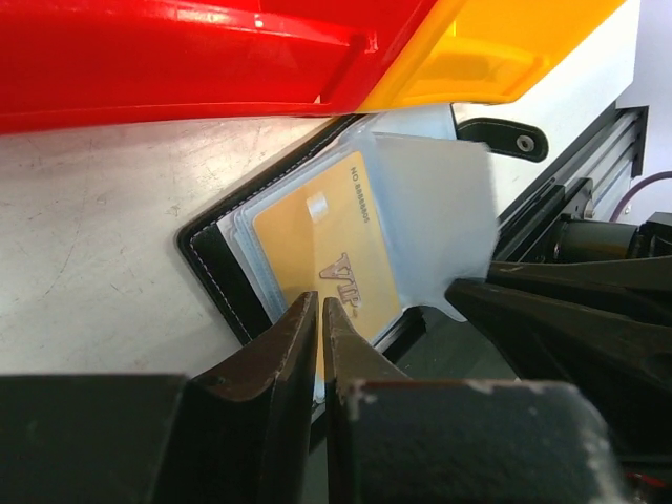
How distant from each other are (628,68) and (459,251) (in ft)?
1.52

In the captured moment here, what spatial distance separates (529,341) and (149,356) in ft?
0.44

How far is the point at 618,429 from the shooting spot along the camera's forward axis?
13.7 cm

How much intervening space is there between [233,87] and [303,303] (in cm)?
6.7

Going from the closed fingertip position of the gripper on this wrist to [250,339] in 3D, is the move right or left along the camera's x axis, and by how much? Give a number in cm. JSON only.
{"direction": "left", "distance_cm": 2.5}

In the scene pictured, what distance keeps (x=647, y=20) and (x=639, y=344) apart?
54.0 centimetres

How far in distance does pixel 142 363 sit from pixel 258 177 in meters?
0.07

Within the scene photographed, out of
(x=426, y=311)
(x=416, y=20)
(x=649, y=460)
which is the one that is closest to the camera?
(x=416, y=20)

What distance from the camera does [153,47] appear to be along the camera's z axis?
0.07m

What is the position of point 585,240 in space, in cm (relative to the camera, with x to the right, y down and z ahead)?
(20.7, -1.3, 33.7)

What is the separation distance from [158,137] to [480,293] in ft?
0.41

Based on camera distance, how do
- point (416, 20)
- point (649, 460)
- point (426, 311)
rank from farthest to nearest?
point (426, 311) > point (649, 460) > point (416, 20)

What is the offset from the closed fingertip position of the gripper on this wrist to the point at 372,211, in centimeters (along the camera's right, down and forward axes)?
(2.2, -3.7, 2.8)

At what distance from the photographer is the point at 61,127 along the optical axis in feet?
0.24

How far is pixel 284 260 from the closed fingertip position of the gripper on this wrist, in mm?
20

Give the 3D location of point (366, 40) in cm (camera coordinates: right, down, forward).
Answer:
(0.8, -5.5, 10.4)

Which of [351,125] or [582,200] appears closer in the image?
[351,125]

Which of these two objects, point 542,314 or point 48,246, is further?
point 542,314

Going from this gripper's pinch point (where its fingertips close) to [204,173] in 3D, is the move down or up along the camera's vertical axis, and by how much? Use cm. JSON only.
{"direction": "up", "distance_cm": 4.3}

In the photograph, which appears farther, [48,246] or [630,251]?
[630,251]

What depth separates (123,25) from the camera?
0.224 feet

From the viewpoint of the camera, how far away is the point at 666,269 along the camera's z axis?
0.422ft

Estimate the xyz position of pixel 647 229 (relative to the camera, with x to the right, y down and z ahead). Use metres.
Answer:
(0.239, -0.021, 0.311)

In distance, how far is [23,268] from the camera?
10.1 cm

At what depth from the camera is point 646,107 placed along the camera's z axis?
0.52m

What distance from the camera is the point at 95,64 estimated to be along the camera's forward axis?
71mm

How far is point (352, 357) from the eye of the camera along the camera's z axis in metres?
0.09
